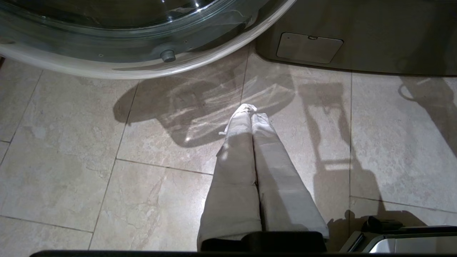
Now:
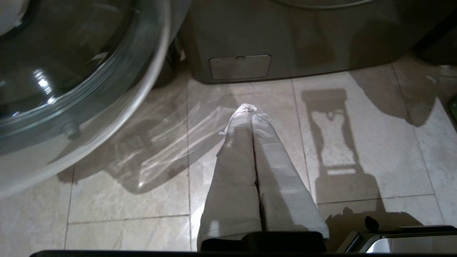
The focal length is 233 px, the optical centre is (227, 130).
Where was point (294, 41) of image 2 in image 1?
[373, 31]
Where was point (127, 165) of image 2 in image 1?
[178, 119]
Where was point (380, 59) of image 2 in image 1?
[450, 71]
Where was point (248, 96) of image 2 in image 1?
[305, 80]
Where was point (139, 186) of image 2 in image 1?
[186, 140]
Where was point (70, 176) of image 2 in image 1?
[125, 117]
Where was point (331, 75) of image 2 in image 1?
[393, 78]
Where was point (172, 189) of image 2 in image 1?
[216, 150]
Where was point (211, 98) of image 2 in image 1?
[269, 74]
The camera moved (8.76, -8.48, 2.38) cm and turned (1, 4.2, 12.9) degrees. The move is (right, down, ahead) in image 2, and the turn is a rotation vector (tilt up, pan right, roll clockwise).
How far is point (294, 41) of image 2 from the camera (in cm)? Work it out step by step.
Same point in image 1: (373, 31)
Lens distortion: small
Without the rotation = (373, 31) rotated by (-1, -4.2, -12.9) degrees = (326, 13)
Parallax in x = 326 - 294 = 32 px
Pixels from centre = 326 - 227 = 99 px
Depth = (focal length * move right - pixels from centre * move ahead) / parallax = (233 * 8.76 - 99 * 2.38) / 32 = (2041.08 - 235.62) / 32 = 1805.46 / 32 = 56.4 cm
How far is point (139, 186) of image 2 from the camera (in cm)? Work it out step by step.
Same point in image 1: (186, 140)
Lens distortion: small
Without the rotation = (186, 140) rotated by (-1, -4.2, -12.9) degrees = (172, 155)
Parallax in x = 172 - 139 = 33 px
Pixels from centre = 172 - 227 = -55 px
Depth = (focal length * move right - pixels from centre * move ahead) / parallax = (233 * 8.76 - (-55) * 2.38) / 33 = (2041.08 - (-130.9)) / 33 = 2171.98 / 33 = 65.8 cm
